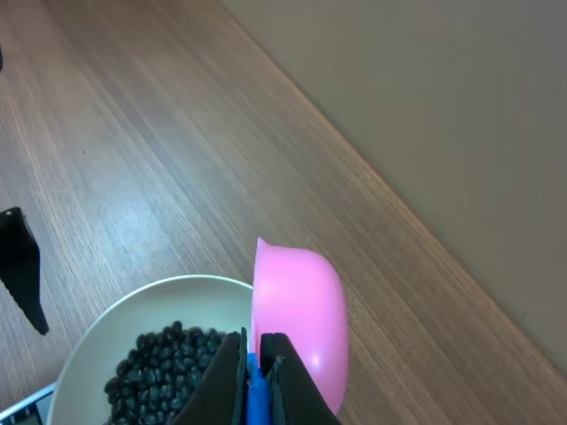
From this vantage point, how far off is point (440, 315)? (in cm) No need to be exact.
~41cm.
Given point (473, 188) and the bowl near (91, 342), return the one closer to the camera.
The bowl near (91, 342).
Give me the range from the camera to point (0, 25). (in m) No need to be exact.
~0.51m.
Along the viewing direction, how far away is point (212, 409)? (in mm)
~59mm.
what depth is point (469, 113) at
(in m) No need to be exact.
~0.39m.
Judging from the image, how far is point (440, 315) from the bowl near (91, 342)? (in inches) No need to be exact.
~13in.
